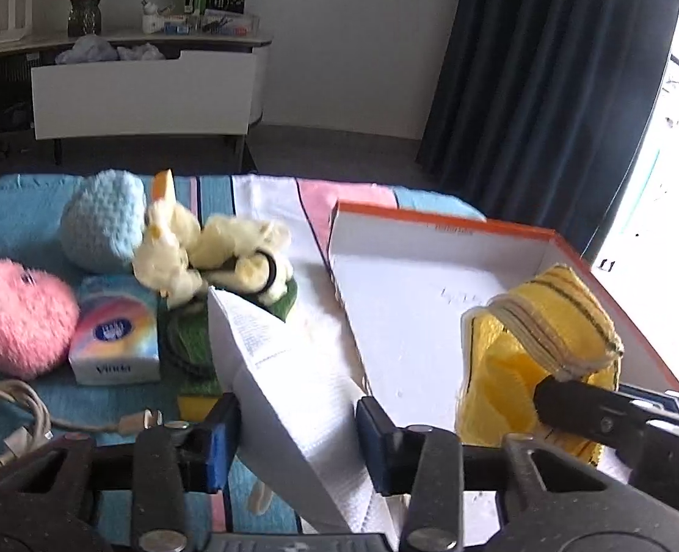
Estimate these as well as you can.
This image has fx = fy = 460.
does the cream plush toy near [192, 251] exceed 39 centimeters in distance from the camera No.
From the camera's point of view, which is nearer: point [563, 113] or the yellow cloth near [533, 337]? yellow cloth near [533, 337]
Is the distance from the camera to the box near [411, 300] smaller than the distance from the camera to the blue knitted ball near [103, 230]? No.
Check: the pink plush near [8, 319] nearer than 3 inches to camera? No.
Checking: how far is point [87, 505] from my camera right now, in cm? 6.4
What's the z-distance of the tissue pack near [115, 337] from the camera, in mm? 237
